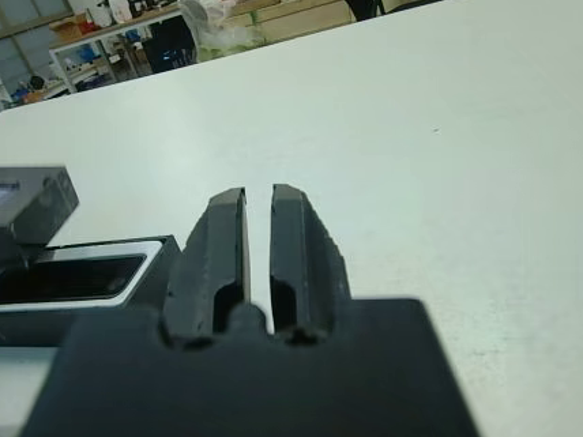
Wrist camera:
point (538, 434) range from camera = 10.7 centimeters
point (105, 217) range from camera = 27.2 centimeters
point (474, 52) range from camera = 36.0 centimeters
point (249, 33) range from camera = 260.8 centimeters
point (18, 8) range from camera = 395.5 centimeters
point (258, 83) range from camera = 46.1 centimeters
